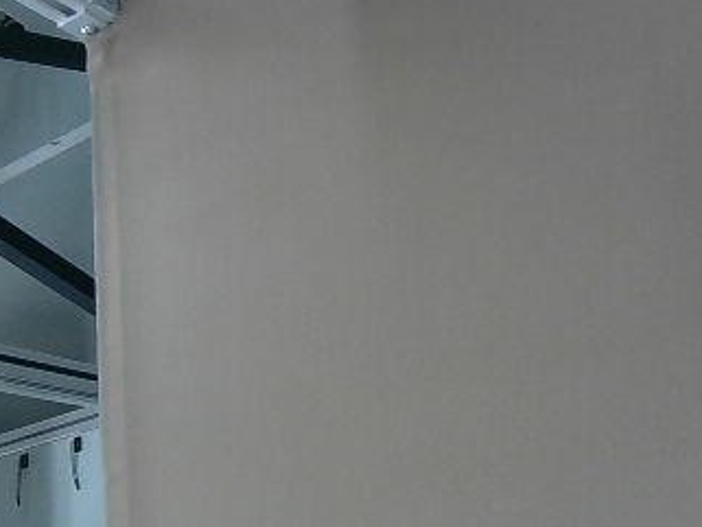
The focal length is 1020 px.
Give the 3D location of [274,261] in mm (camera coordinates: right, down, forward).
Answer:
(-41, -1, 544)

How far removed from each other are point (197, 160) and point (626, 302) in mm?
286

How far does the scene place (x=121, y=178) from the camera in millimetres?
641

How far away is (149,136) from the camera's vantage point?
2.097 ft

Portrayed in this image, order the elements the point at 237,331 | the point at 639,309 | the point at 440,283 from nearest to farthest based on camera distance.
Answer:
the point at 639,309
the point at 440,283
the point at 237,331

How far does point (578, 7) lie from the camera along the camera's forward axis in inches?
19.29

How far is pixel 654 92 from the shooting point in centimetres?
45.0

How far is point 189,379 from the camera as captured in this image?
0.549 metres

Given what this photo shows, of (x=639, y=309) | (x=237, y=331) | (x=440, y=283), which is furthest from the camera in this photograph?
(x=237, y=331)

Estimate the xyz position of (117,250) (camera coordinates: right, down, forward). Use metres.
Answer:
(-0.141, -0.008, 0.618)

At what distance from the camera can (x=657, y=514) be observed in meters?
0.385

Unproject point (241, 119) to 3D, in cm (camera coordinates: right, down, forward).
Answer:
(-6.3, -8.4, 59.7)

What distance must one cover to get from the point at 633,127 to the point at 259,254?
0.684ft

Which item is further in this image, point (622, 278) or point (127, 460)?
point (127, 460)

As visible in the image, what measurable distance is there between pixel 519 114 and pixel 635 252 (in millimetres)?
97

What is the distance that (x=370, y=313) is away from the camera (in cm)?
49.5

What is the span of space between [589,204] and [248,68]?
0.810ft

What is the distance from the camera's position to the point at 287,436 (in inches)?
19.60

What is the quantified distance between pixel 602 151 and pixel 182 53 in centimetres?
30.5

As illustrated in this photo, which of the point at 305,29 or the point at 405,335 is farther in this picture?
the point at 305,29

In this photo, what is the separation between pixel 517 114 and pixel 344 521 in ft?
0.683

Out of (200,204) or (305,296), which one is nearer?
(305,296)

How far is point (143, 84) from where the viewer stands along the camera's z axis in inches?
26.12
